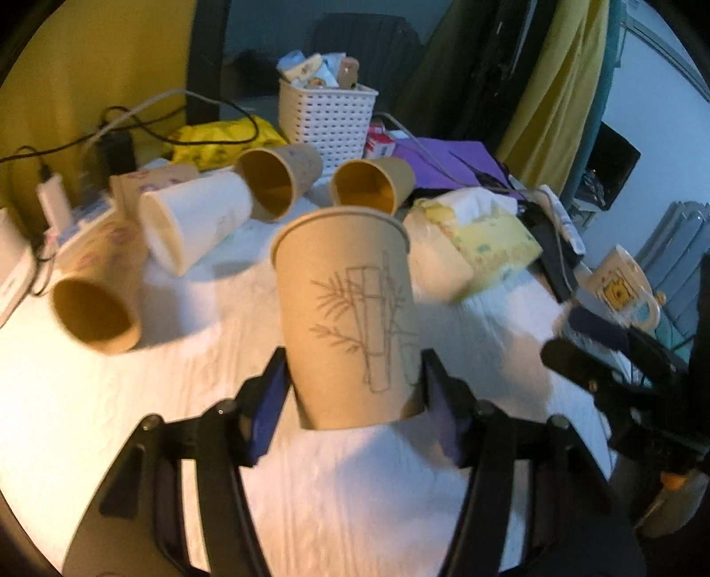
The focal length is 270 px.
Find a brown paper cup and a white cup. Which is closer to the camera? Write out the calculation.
Brown paper cup: at (349, 319), depth ~ 9.3 cm
White cup: at (186, 219), depth ~ 15.3 cm
Compare the depths: 9.3 < 15.3
Answer: brown paper cup
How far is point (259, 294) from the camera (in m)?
0.193
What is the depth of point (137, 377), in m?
0.129
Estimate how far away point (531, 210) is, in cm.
32.4
